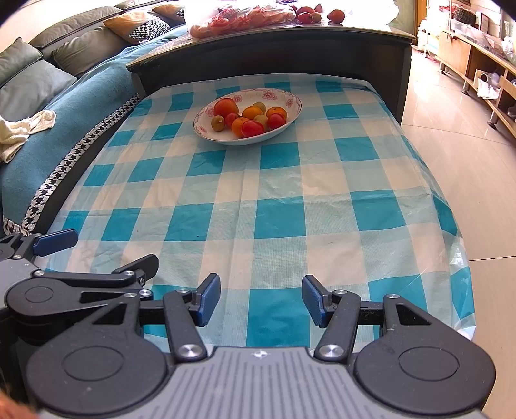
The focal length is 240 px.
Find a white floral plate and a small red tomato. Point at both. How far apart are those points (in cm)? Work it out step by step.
White floral plate: at (269, 96), depth ~ 41.1 cm
Small red tomato: at (251, 128), depth ~ 32.6 cm
Difference across the image ~ 10.9 cm
Depth difference = 41.1 - 32.6 = 8.5 cm
Distance = sqrt(difference across the image**2 + depth difference**2) = sqrt(10.9**2 + 8.5**2) = 13.8 cm
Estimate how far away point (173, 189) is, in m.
0.327
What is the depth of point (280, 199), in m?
0.284
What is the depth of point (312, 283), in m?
0.125
